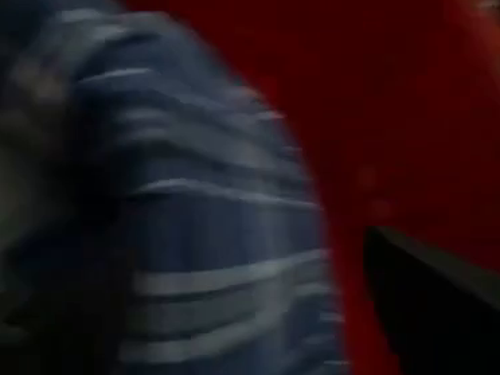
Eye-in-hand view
<question>how much further forward from fingertips to the plaid at pixel (94, 79)
Answer in inches. Leave out the unit.</question>
<answer>1.4</answer>
<question>Need to align with the plaid at pixel (94, 79): what's my horizontal and vertical correction? Answer in inches. Leave out the unit. Count right and down as positive.</question>
<answer>[-1.8, -1.4]</answer>
